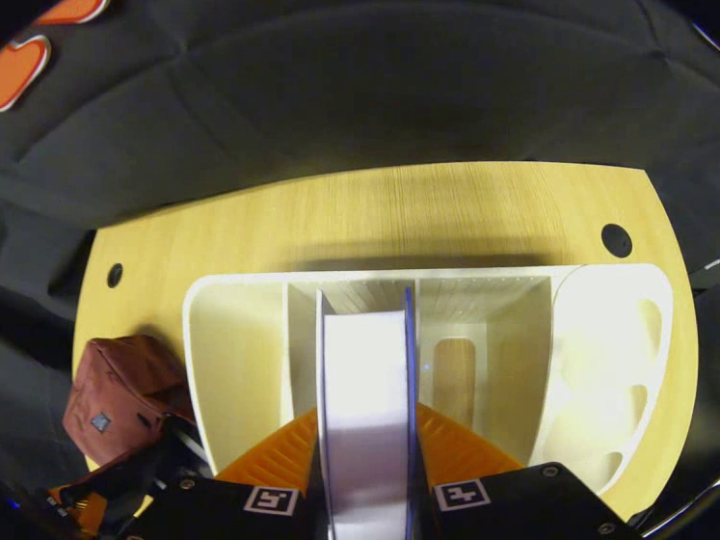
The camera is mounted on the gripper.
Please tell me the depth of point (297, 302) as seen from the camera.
19.0 cm

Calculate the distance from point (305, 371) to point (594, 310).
19.0 cm

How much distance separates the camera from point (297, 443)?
10.2 cm

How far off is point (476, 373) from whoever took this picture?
29.4 cm

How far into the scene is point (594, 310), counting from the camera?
14.9 cm

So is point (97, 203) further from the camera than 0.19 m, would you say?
yep

